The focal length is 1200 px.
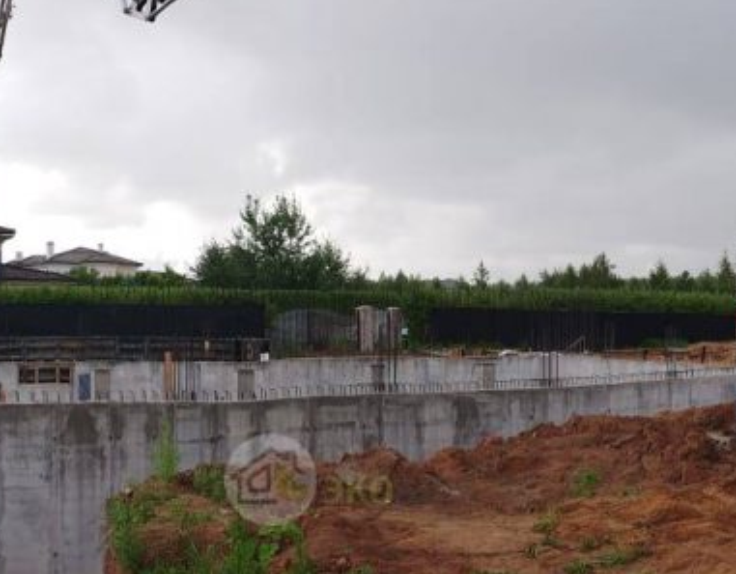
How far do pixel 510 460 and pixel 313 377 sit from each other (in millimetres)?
15460

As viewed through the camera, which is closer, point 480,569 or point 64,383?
point 480,569

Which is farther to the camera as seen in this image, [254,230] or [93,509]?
[254,230]

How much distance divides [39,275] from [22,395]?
31405mm

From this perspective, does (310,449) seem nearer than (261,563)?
No

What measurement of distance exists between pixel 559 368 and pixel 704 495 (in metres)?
18.3

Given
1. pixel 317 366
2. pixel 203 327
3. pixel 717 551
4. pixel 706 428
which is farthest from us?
pixel 203 327

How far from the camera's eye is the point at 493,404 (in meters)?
20.8

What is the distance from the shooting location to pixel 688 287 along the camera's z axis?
53.5 meters

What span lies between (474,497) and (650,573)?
432 centimetres

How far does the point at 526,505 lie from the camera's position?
12.7 m

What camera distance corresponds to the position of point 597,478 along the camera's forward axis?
13.3 metres

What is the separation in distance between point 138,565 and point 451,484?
394 cm

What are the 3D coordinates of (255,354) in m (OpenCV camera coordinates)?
(-3.12, 1.87, 33.66)

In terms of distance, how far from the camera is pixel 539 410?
836 inches

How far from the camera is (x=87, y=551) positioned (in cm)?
1875

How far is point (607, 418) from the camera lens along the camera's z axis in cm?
1589

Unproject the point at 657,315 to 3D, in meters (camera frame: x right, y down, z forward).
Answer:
(10.09, 0.99, 41.85)

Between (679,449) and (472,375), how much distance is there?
16.1 m

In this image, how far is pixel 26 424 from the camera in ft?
61.0

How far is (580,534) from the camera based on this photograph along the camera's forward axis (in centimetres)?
1058

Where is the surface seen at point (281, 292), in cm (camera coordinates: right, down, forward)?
(-285, 17, 3944)

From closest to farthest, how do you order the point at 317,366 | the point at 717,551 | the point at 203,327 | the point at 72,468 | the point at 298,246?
the point at 717,551
the point at 72,468
the point at 317,366
the point at 203,327
the point at 298,246
